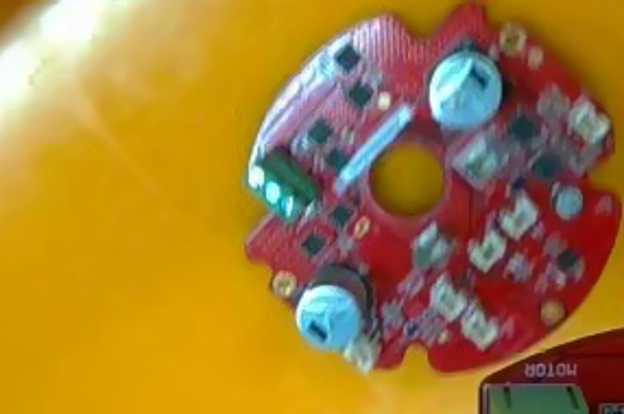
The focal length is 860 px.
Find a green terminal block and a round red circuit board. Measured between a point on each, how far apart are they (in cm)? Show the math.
Green terminal block: at (278, 184), depth ≈ 20.8 cm
Round red circuit board: at (496, 262), depth ≈ 21.7 cm
Offset in the image plane ≈ 5.7 cm
Depth offset = 21.7 - 20.8 = 0.9 cm
Straight-line distance = √(offset in the image plane² + depth offset²) = √(5.7² + 0.9²) = 5.8 cm
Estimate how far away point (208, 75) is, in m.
0.207
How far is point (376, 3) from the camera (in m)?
0.203
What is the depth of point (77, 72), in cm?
20.5
